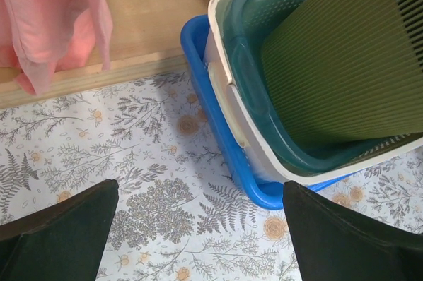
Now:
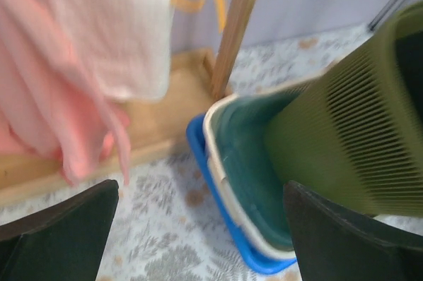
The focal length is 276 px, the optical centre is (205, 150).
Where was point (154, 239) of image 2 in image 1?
[138, 171]
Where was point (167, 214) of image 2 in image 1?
[155, 142]
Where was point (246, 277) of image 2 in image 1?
[244, 217]
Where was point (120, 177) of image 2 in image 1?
[98, 95]
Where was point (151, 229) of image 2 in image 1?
[135, 159]
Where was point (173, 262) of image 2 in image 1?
[161, 197]
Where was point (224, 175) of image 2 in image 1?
[231, 78]
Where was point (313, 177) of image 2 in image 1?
[346, 90]
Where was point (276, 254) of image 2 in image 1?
[297, 180]
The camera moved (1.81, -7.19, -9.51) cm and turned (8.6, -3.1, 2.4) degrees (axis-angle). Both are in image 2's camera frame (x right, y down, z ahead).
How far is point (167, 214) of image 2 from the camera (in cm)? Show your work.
Match in image 1: (155, 142)
Lens distortion: small
Without the rotation = (155, 142) rotated by (-8.6, 3.1, -2.4) degrees = (171, 185)
Parallax in y = 185 - 214 = -29 px
Pixels from centre = 185 - 150 = 35 px
Depth = (focal length · move down - pixels from centre · move ahead) / parallax = (276 · (-7.19) - 35 · (-9.51)) / (-29) = (-1984.44 - (-332.85)) / (-29) = -1651.59 / (-29) = 57.0 cm
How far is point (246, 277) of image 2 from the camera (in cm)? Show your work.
Match in image 1: (244, 217)
Lens distortion: small
Without the rotation = (244, 217) rotated by (-8.6, 3.1, -2.4) degrees = (266, 262)
Parallax in x = 266 - 246 = 20 px
Pixels from centre = 266 - 205 = 61 px
Depth = (focal length · move right - pixels from centre · move ahead) / parallax = (276 · 1.81 - 61 · (-9.51)) / 20 = (499.56 - (-580.11)) / 20 = 1079.67 / 20 = 54.0 cm
